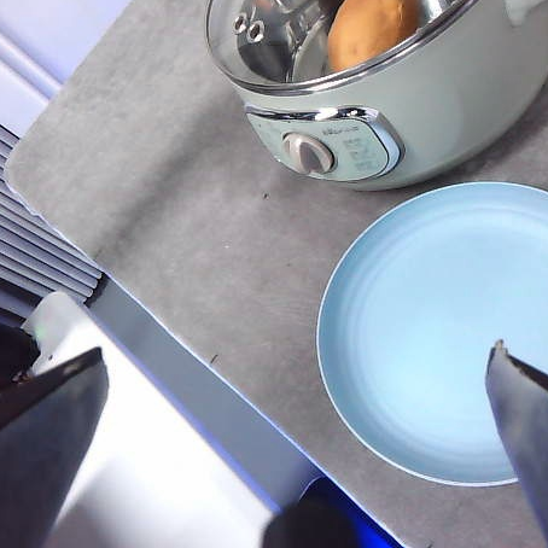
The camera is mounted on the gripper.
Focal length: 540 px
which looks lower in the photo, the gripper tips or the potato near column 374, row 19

The gripper tips

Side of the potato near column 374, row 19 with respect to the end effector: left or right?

Right

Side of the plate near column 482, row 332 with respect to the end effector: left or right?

Right

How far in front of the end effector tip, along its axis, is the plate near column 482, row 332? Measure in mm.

199mm

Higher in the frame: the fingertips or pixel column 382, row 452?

The fingertips

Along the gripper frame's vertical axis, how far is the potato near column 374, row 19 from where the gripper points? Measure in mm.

Up: 89mm

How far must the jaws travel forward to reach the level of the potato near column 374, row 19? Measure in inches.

12.2in

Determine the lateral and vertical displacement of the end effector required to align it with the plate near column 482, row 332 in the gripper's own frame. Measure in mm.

Right: 120mm, down: 103mm

